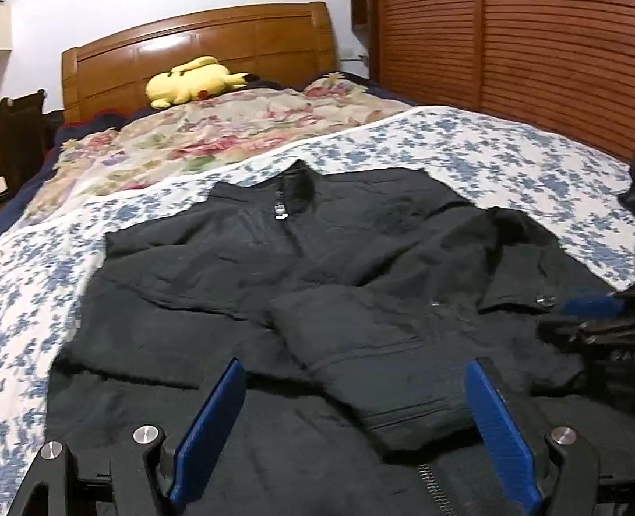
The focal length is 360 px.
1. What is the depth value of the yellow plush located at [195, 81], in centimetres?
135.6 centimetres, roughly.
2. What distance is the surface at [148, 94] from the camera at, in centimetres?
That's 134.4 centimetres.
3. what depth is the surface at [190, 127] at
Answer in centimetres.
It's about 114.7 centimetres away.
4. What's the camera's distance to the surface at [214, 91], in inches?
54.8 inches from the camera.
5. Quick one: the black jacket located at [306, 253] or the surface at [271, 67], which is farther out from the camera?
the surface at [271, 67]
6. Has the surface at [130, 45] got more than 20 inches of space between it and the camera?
yes
